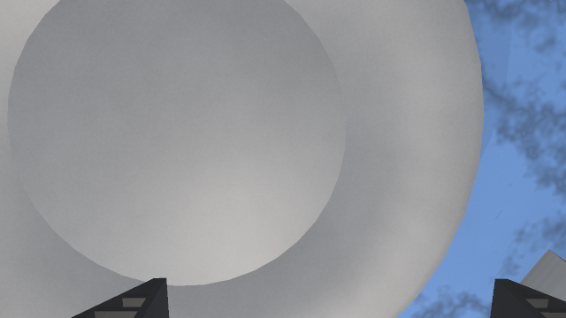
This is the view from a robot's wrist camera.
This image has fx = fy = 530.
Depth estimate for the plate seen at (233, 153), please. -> Roughly 184 millimetres from the viewpoint.
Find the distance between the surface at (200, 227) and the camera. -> 191 millimetres from the camera.
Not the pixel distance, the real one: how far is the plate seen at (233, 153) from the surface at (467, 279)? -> Best guess: 107 millimetres.
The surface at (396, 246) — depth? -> About 188 millimetres.
